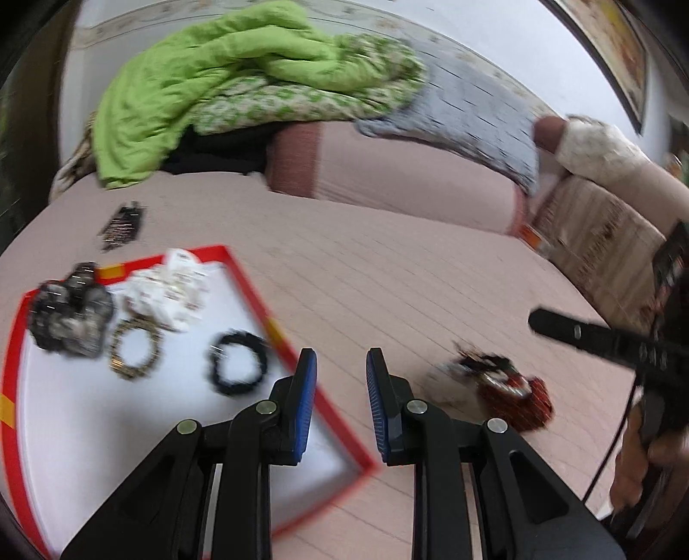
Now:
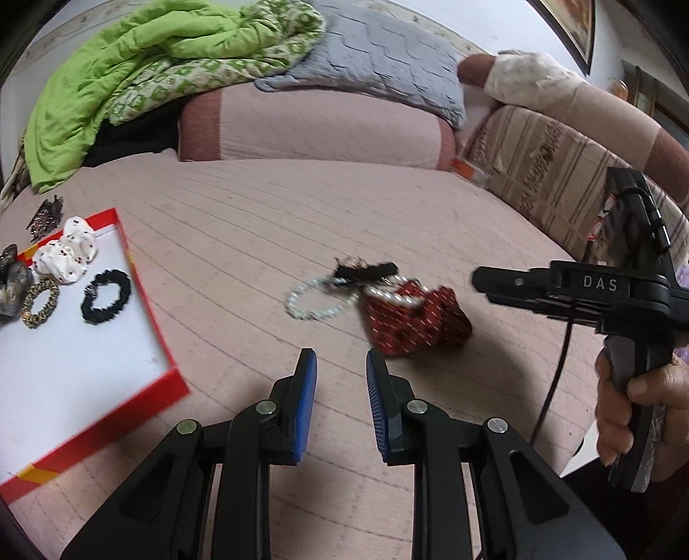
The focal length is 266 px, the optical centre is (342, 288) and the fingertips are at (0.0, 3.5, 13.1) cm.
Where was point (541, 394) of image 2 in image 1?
[593, 469]
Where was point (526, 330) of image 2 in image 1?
[583, 411]
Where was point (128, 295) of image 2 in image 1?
[266, 365]
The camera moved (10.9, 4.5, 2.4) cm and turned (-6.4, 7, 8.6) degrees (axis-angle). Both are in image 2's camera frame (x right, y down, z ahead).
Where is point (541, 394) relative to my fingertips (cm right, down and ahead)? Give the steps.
Match in image 1: (593, 469)
Lens distortion: too large to triangulate
Estimated depth ≈ 18.6 cm
Right of the camera ≈ 19.0 cm
Down from the camera ≈ 10.1 cm
Offset = (right, down, depth) - fingertips = (19.0, 10.1, 18.6) - (0.0, 3.5, 13.1) = (19.0, 6.6, 5.5) cm
Between the fingers? no
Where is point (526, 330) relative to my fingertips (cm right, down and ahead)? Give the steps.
Match in image 1: (583, 411)
Lens distortion: too large to triangulate
Estimated depth ≈ 25.3 cm
Right of the camera ≈ 21.4 cm
Down from the camera ≈ 4.8 cm
Offset = (right, down, depth) - fingertips = (21.4, 4.8, 25.3) - (0.0, 3.5, 13.1) = (21.4, 1.3, 12.2) cm
Between the fingers? no
